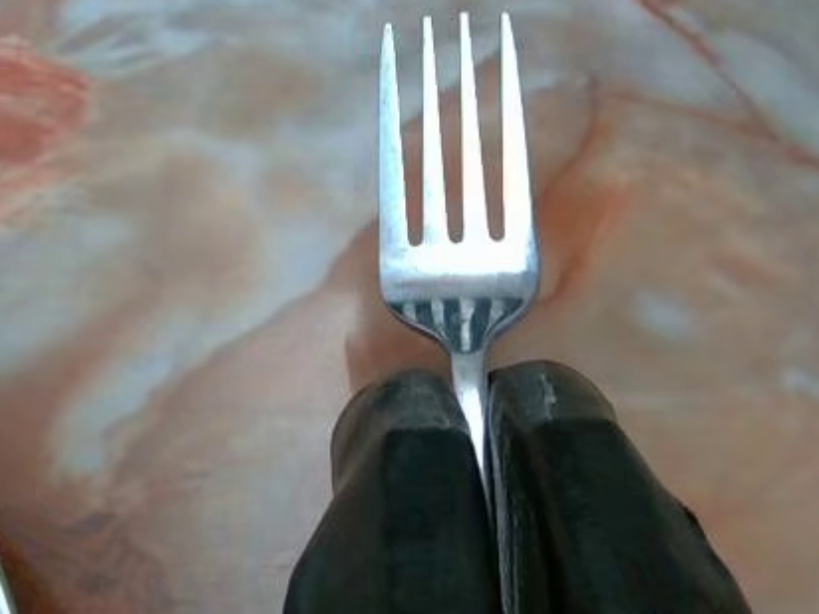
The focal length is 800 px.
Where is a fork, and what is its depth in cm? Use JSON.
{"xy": [466, 289], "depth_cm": 12.9}
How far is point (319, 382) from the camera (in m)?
0.137
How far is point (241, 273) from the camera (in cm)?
15.2
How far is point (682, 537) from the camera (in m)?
0.066
